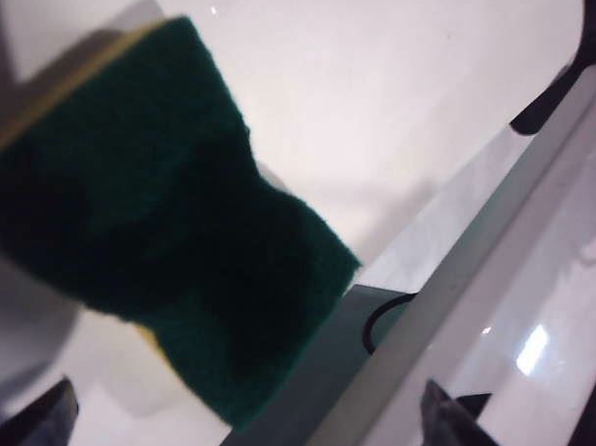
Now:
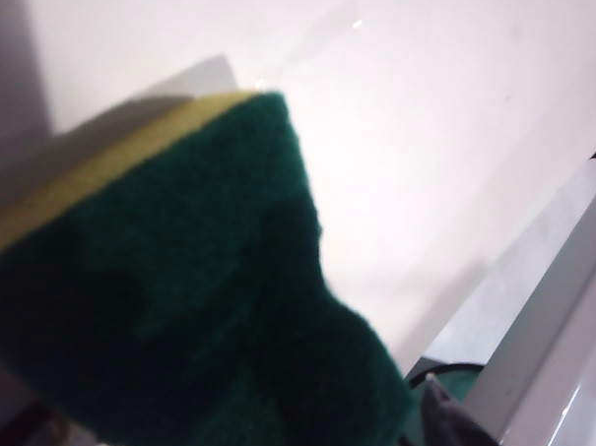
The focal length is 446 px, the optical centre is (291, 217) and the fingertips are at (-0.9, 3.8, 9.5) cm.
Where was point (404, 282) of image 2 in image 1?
[355, 192]
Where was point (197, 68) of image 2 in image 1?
[130, 10]
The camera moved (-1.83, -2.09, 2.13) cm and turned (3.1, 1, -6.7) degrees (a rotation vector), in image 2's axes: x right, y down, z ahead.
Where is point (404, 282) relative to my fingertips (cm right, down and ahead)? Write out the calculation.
In image 1: (355, 192)
Lens distortion: small
With the camera's turn undone = (355, 192) rotated by (-3.1, -1, 6.7) degrees = (348, 223)
Disparity in y = 223 − 282 = -59 px
Pixels from centre = 223 − 217 = 6 px
Depth = (focal length × move down − pixels from centre × move ahead) / disparity = (446 × (-2.09) − 6 × 2.13) / (-59) = (-932.14 − 12.78) / (-59) = -944.92 / (-59) = 16.0 cm
Right of the camera = (x − centre x) × depth / focal length = (404 − 291) × 16.0 / 446 = 4.1 cm
Down from the camera = (y − centre y) × depth / focal length = (282 − 217) × 16.0 / 446 = 2.3 cm
Offset = (right, down, depth) − fingertips = (4.1, 2.3, 16.0) − (-0.9, 3.8, 9.5) = (5.0, -1.5, 6.5) cm
Would the fingertips close on that exact spot? no
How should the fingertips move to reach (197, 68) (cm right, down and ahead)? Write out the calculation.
In image 1: (130, 10)
Lens distortion: small
With the camera's turn undone = (130, 10) rotated by (-3.1, -1, 6.7) degrees = (149, 20)
Disparity in x = 149 − 197 = -48 px
Pixels from centre = 149 − 291 = -142 px
Depth = (focal length × move right − pixels from centre × move ahead) / disparity = (446 × (-1.83) − (-142) × 2.13) / (-48) = (-816.18 − (-302.46)) / (-48) = -513.72 / (-48) = 10.7 cm
Right of the camera = (x − centre x) × depth / focal length = (197 − 291) × 10.7 / 446 = -2.3 cm
Down from the camera = (y − centre y) × depth / focal length = (68 − 217) × 10.7 / 446 = -3.6 cm
Offset = (right, down, depth) − fingertips = (-2.3, -3.6, 10.7) − (-0.9, 3.8, 9.5) = (-1.4, -7.4, 1.2) cm
Would the fingertips close on that exact spot? no
